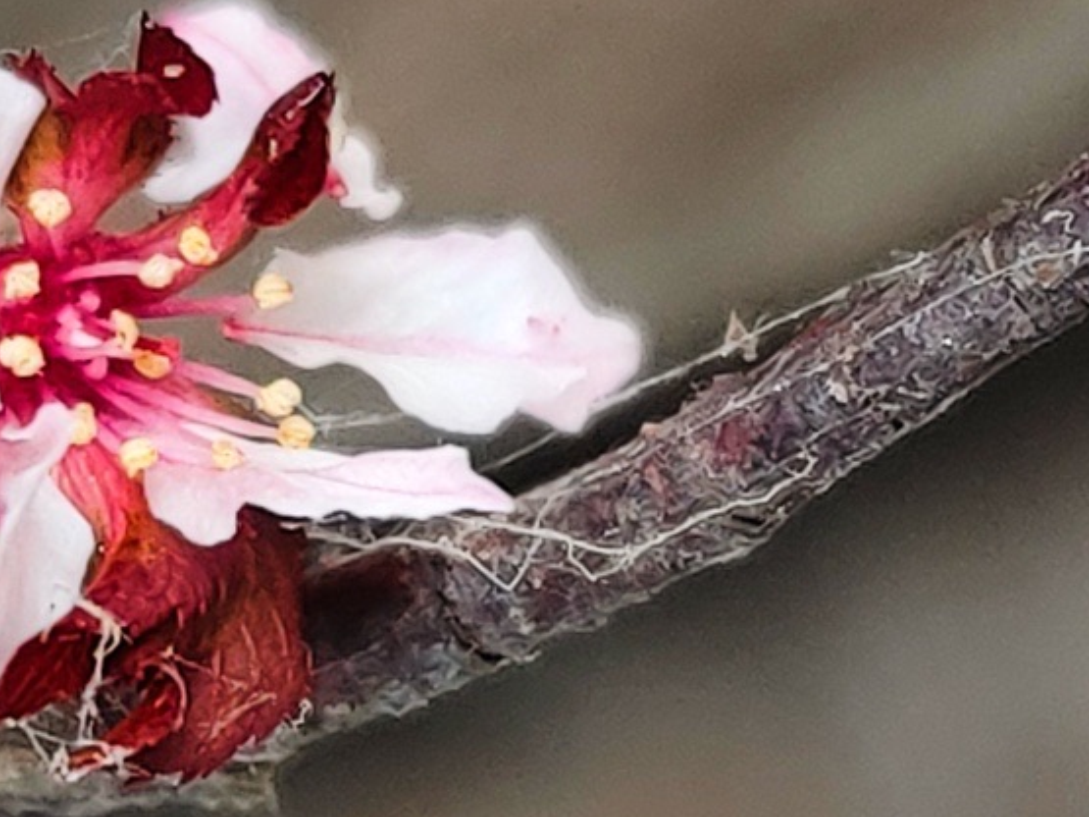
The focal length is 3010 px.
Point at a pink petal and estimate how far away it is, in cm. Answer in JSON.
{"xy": [450, 328], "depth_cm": 7.5}
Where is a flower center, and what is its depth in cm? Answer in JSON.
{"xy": [126, 362], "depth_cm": 7.2}
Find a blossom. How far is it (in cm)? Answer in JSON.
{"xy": [108, 376], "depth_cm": 7.2}
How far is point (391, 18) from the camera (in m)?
0.08
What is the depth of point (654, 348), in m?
0.08
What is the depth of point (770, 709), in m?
0.08
